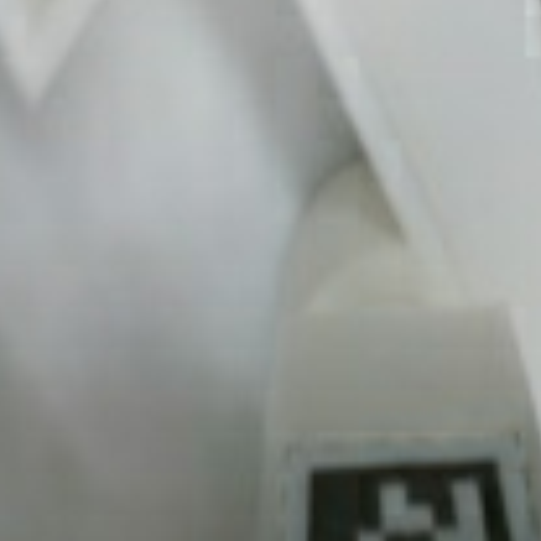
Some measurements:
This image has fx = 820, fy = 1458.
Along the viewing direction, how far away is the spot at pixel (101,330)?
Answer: 14.6 cm
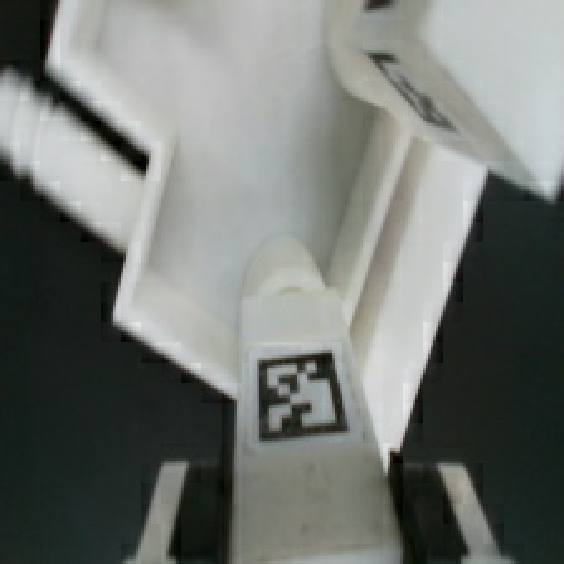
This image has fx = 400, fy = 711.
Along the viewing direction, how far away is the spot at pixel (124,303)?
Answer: 12.5 cm
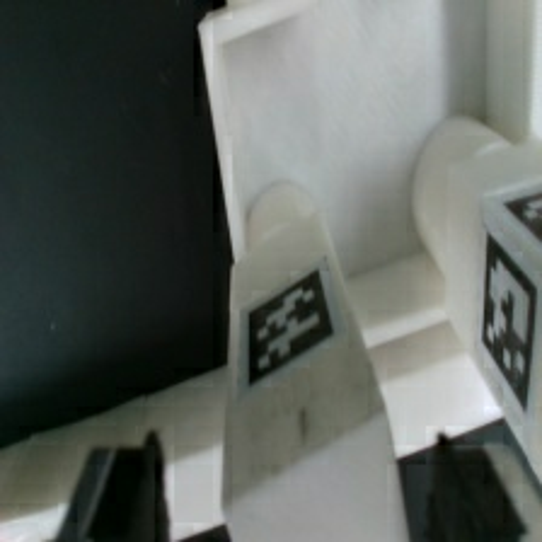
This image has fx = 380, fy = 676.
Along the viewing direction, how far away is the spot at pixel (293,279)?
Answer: 10.7 cm
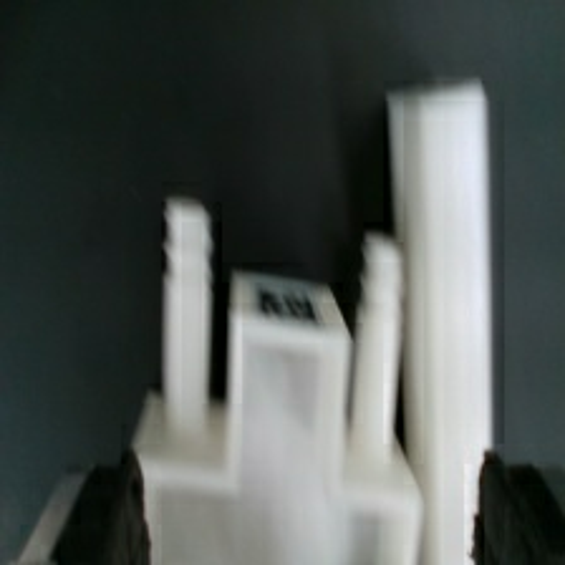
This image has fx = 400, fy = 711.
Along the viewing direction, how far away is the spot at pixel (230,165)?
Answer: 15.0 cm
